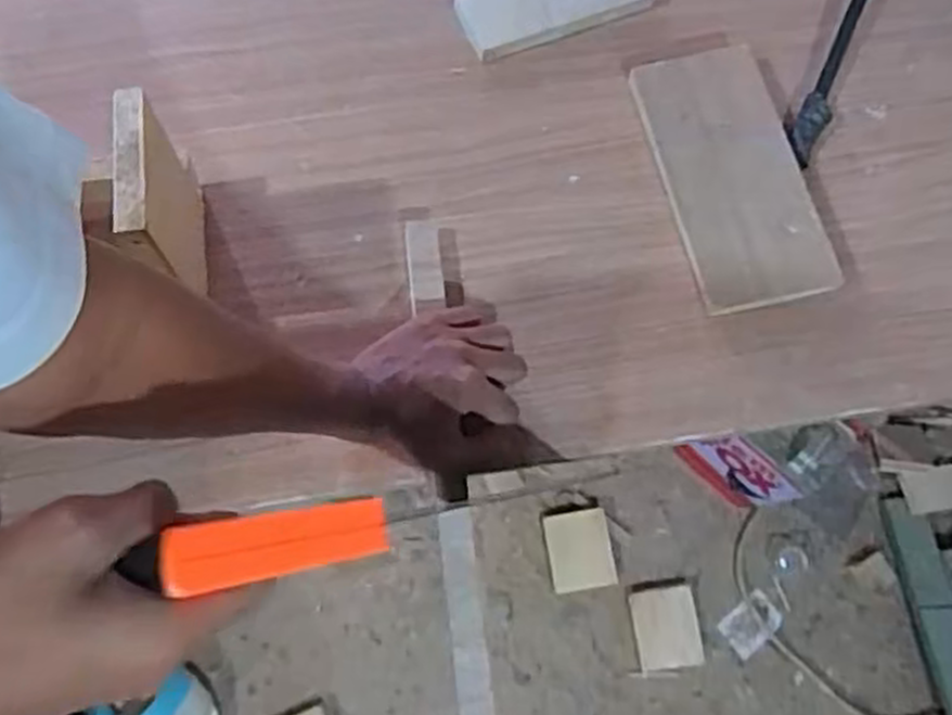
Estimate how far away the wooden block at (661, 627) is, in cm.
123.5
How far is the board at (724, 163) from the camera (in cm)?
66.2
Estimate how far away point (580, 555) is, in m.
1.258
